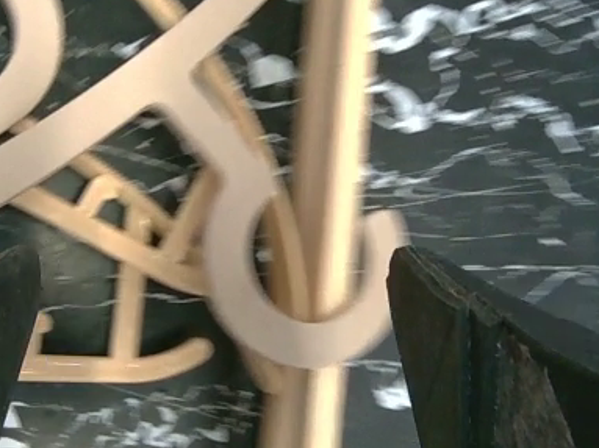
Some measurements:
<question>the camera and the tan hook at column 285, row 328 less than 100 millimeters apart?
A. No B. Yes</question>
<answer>A.</answer>
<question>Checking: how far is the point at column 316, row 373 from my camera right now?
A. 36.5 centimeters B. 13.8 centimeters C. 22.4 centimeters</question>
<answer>C.</answer>
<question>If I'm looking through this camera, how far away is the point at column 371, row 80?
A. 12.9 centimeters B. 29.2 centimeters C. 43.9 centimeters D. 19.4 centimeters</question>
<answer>B.</answer>
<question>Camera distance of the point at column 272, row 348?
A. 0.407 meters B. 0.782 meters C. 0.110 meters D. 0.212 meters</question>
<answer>D.</answer>
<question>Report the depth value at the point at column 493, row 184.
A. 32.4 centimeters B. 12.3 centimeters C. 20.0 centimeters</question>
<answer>A.</answer>
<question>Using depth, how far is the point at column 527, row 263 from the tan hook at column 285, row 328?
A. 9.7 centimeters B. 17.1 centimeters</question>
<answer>B.</answer>
